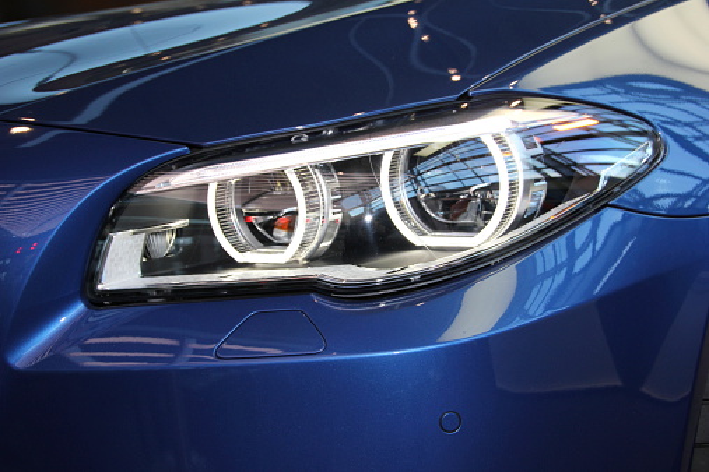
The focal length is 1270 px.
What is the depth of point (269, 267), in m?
1.285
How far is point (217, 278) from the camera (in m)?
1.279
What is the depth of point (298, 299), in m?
1.253
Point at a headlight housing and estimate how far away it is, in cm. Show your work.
Pixel: (368, 198)
Endpoints: (99, 253), (657, 144)
Apparent span = √((657 - 99)² + (253 - 144)²) = 569 px
Physical span ≈ 57.0 cm
Distance = focal length · physical span / apparent span = 1270 · 57.0 / 569 = 127.2 cm
